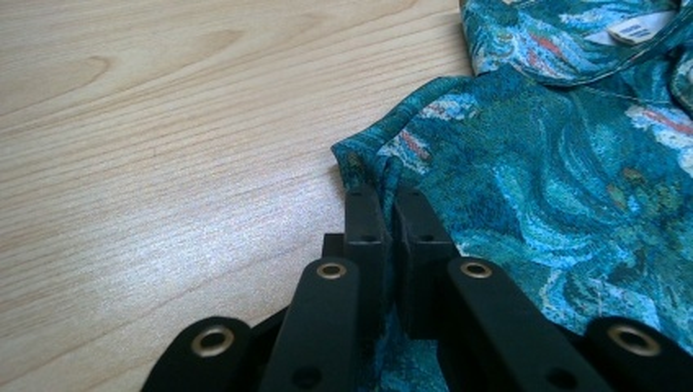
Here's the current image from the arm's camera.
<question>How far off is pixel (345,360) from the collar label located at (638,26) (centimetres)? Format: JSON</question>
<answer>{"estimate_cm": 19.7}</answer>
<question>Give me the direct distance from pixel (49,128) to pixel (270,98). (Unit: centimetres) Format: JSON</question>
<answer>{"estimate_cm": 7.5}</answer>
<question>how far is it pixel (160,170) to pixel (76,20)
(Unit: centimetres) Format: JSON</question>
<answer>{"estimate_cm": 8.2}</answer>
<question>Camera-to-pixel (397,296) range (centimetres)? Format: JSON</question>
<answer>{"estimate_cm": 8.3}</answer>
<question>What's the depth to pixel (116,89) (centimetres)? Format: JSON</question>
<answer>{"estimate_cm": 12.9}</answer>
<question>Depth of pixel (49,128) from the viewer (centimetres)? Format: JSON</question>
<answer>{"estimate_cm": 12.0}</answer>
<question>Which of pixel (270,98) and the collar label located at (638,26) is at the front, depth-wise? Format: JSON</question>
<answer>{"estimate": "pixel (270,98)"}</answer>
